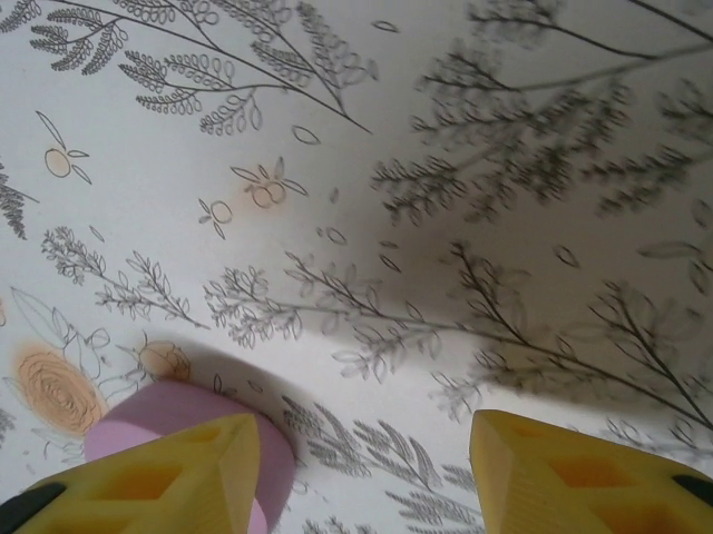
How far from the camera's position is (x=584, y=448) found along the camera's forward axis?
0.07 metres

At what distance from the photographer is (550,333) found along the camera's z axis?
0.10 meters

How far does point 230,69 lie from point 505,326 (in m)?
0.08

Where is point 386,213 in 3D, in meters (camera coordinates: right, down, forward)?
(0.006, -0.012, 0.097)

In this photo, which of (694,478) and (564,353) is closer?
(694,478)

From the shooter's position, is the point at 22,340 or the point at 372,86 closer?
the point at 372,86

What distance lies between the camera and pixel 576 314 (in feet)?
0.30

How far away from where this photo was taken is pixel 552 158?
0.274 feet

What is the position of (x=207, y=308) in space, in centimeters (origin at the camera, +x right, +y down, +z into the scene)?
(-4.3, 1.2, 12.3)

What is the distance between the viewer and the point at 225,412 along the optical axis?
0.421 feet

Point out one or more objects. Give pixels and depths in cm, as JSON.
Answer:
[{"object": "pink case", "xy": [156, 417], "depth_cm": 12.0}]

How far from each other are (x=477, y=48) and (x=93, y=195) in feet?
0.35

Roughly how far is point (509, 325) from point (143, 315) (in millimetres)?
105

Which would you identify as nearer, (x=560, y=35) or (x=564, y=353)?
(x=560, y=35)

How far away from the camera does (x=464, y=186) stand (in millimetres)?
90

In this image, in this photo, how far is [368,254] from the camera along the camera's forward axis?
0.335 feet

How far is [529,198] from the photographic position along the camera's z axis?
3.43 inches
